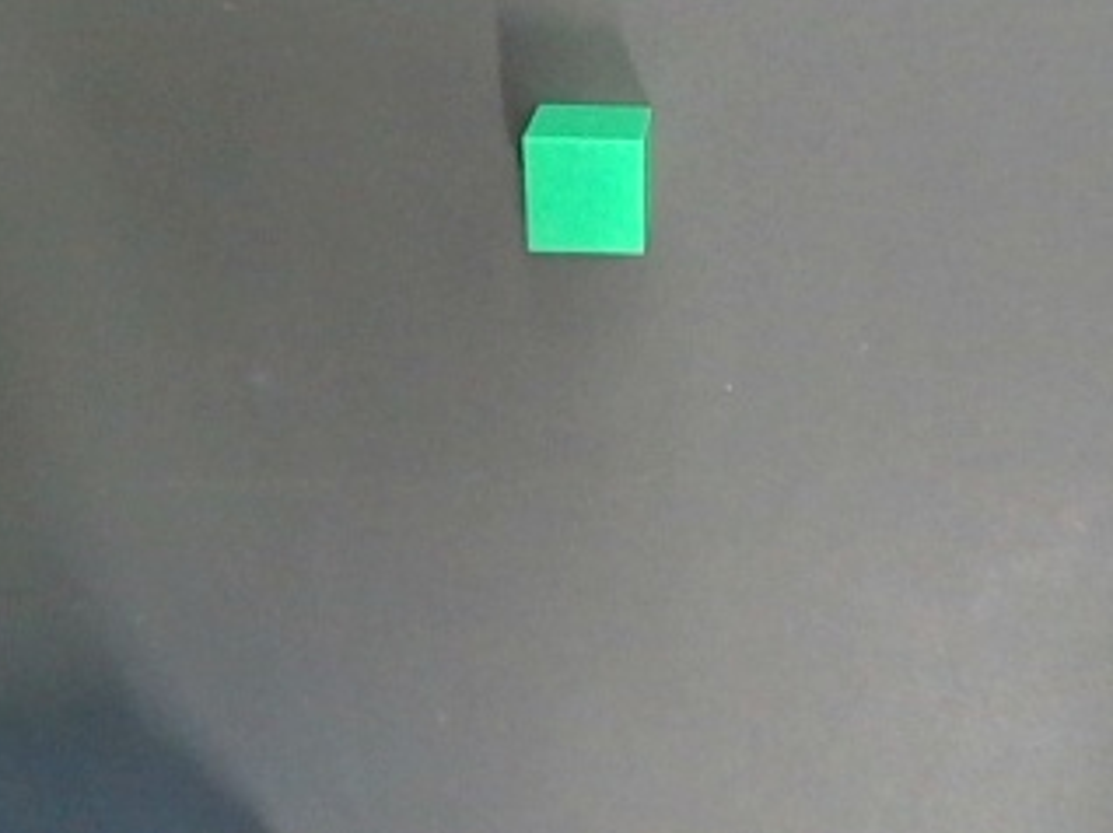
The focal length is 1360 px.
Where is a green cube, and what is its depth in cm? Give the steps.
Location: (582, 148)
Edge pixels: (586, 106), (586, 253)
Span in the image = 253 - 106 = 147 px
Actual span ~ 4.4 cm
Depth = focal length * actual span / span in the image = 1360 * 4.4 / 147 = 40.7 cm
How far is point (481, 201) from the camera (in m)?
0.43
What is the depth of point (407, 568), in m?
0.50
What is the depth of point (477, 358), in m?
0.46
